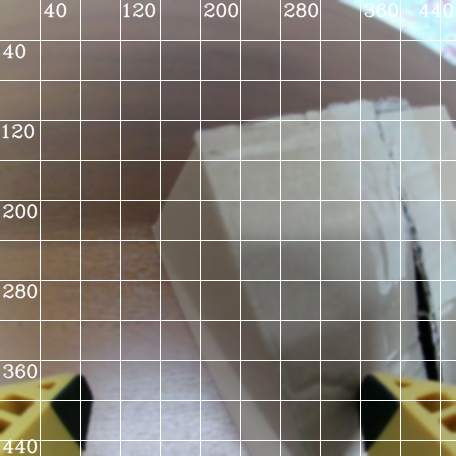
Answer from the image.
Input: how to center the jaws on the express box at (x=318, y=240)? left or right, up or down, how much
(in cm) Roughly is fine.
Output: 2 cm to the right and 4 cm up
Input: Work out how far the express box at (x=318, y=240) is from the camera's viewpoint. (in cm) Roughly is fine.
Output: About 9 cm
